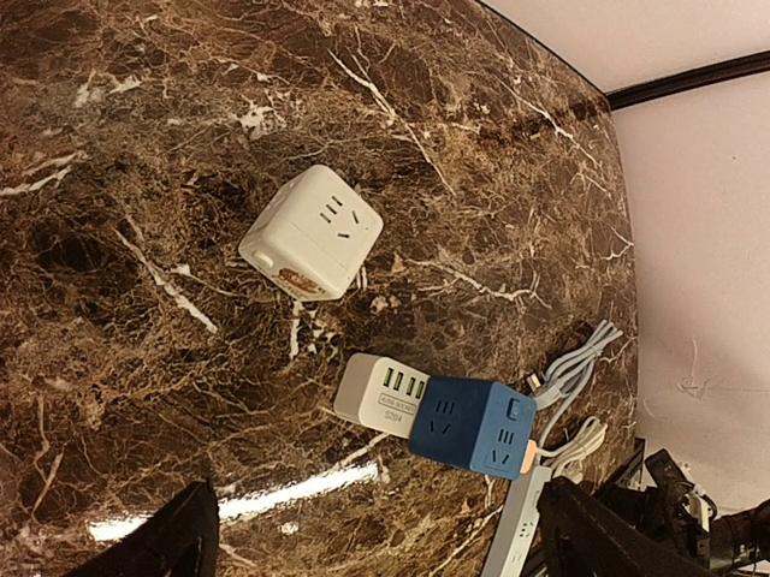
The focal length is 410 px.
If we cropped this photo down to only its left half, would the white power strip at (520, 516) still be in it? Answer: no
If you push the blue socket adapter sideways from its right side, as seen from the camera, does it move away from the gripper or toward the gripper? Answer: toward the gripper
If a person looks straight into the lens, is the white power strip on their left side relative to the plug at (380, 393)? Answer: yes
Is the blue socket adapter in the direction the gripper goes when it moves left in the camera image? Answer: no
